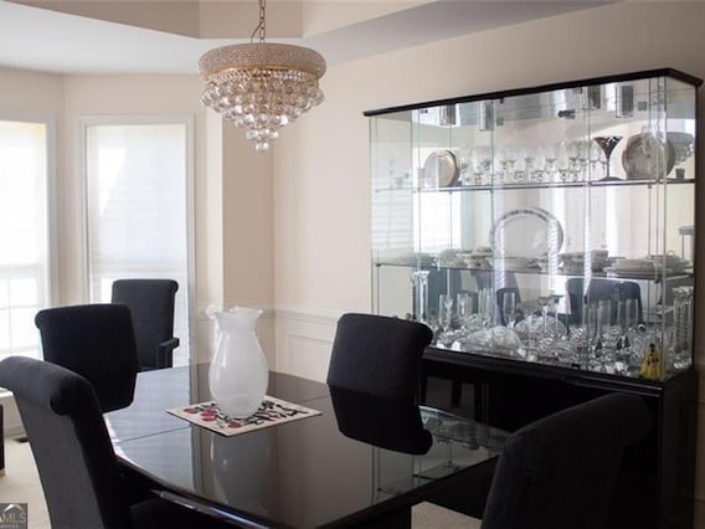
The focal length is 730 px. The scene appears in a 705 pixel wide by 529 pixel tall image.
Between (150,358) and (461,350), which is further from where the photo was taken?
(150,358)

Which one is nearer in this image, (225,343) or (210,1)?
(225,343)

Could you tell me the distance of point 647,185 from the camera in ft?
9.84

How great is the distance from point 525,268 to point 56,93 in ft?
11.1

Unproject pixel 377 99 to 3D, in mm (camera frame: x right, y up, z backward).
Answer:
(153, 987, -4376)

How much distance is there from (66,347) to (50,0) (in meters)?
1.61

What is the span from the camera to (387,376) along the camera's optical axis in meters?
2.93

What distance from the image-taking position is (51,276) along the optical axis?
491cm

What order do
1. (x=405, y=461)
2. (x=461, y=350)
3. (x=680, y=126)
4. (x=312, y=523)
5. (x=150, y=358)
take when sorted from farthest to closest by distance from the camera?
(x=150, y=358) > (x=461, y=350) > (x=680, y=126) > (x=405, y=461) > (x=312, y=523)

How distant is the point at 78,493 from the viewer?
6.42ft

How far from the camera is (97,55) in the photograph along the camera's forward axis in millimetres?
4310

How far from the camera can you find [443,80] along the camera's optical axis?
4004 millimetres

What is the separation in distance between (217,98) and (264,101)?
204 millimetres

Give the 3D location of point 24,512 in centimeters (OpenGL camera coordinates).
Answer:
(-152, -114, -336)

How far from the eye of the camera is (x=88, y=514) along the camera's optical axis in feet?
6.41

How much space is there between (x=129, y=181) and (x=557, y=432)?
4.15 metres

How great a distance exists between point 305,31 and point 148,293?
1922mm

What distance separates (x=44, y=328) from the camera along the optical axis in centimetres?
322

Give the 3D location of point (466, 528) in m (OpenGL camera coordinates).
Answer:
(0.52, -1.22, -3.37)

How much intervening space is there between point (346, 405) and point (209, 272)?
2.50 m

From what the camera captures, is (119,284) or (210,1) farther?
(119,284)

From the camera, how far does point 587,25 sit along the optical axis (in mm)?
3400

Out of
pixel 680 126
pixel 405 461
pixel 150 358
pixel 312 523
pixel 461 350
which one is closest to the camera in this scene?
pixel 312 523
